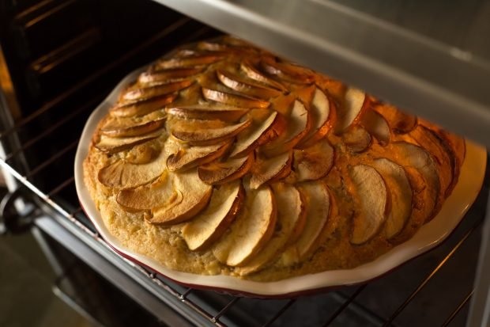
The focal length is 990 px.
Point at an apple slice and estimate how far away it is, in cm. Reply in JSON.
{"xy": [283, 227], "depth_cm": 62.9}
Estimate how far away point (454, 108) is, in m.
0.46
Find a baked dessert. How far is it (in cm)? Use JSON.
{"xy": [261, 166], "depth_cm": 65.7}
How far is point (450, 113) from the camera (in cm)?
46.0
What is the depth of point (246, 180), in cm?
65.3
